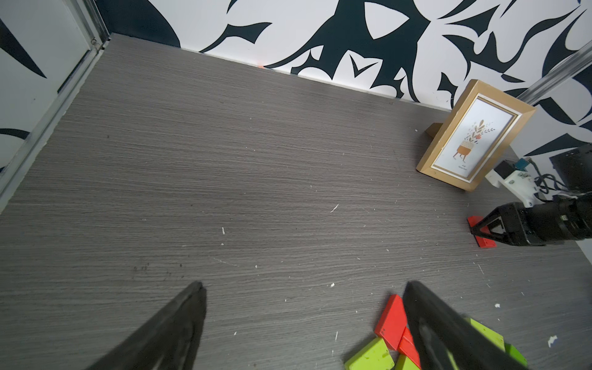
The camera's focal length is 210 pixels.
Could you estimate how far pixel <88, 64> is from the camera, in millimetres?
414 millimetres
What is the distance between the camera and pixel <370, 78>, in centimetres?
59.8 centimetres
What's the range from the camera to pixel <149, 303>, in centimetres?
23.8 centimetres
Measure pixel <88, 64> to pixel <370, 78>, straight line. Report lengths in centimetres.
65.7 centimetres
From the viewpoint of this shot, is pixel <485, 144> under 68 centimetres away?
yes
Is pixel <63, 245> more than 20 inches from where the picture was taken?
no
